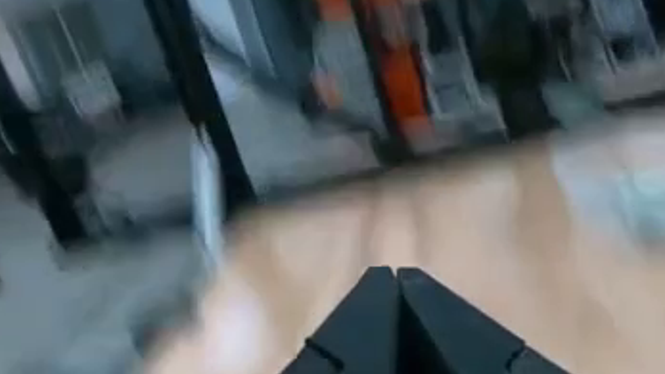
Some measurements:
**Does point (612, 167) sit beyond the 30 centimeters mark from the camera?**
Yes

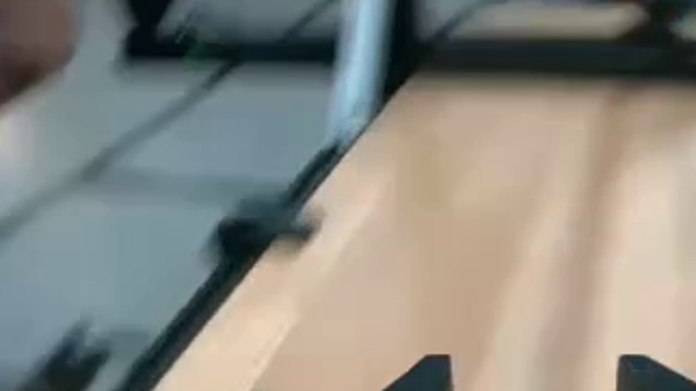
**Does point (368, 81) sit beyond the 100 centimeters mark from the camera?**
No

